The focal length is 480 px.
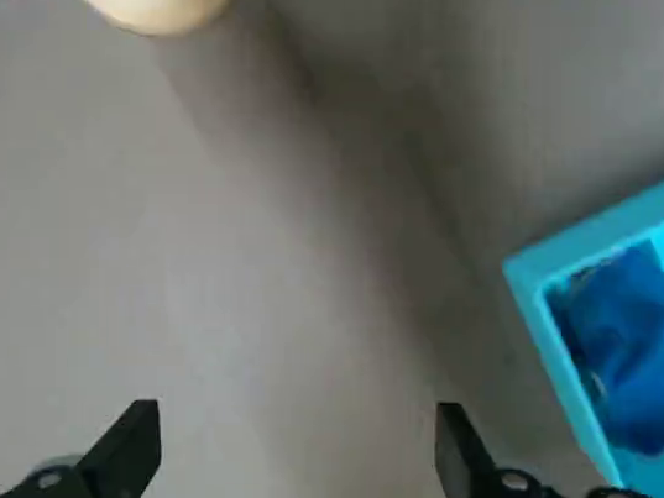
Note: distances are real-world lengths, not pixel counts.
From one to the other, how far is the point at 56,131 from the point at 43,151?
2.2 cm

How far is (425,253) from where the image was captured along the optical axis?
45.2 centimetres

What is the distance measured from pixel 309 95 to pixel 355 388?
0.283 meters

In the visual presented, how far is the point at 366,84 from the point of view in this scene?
42.4 cm

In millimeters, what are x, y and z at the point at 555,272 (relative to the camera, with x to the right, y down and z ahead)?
(168, 18, 361)

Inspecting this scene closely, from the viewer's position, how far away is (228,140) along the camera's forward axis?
1.413 ft

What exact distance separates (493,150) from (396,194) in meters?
0.097

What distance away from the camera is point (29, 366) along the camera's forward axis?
465 mm

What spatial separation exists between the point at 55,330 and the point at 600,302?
20.53 inches

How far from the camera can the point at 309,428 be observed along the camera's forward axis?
0.483 meters

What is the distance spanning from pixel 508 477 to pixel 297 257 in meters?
0.363

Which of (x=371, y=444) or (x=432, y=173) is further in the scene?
(x=371, y=444)

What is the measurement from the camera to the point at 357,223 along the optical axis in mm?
446

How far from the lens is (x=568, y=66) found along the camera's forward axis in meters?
0.424

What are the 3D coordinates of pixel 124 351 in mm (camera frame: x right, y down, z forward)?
(-203, 101, 464)

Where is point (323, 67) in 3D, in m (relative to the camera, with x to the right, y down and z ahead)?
(-0.008, -0.159, 0.421)

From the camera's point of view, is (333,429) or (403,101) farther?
(333,429)

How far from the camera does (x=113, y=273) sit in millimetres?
450

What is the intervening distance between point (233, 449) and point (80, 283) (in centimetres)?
22.3

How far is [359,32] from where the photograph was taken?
416 mm

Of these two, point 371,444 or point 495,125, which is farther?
point 371,444
